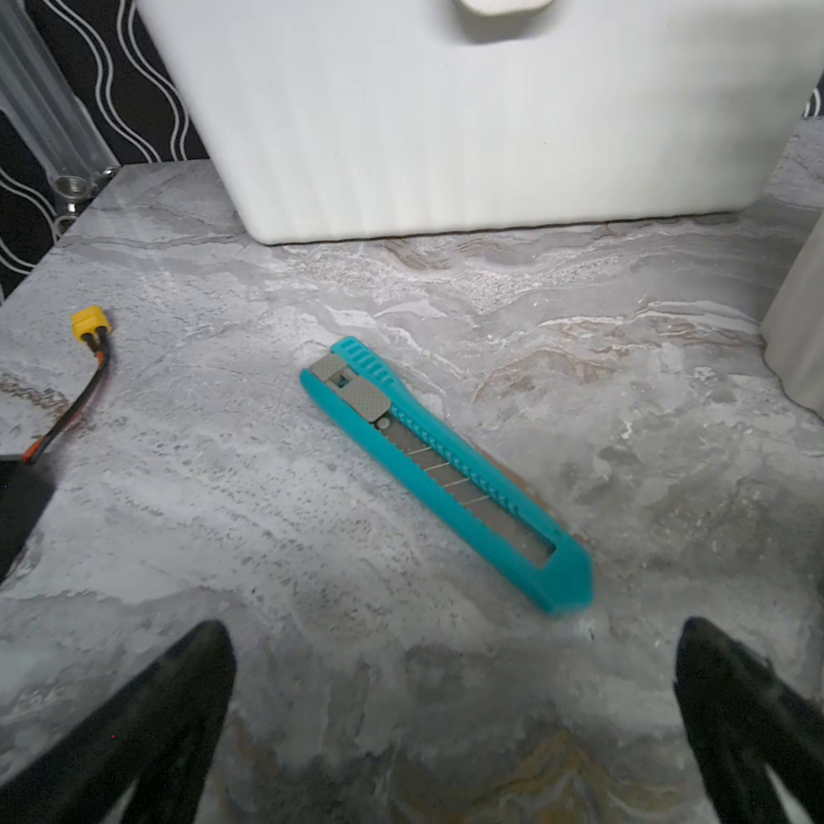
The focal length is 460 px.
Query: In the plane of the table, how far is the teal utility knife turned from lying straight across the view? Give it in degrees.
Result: 47 degrees
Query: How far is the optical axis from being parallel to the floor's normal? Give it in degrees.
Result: 39 degrees
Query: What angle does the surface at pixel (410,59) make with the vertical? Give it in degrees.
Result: 7 degrees
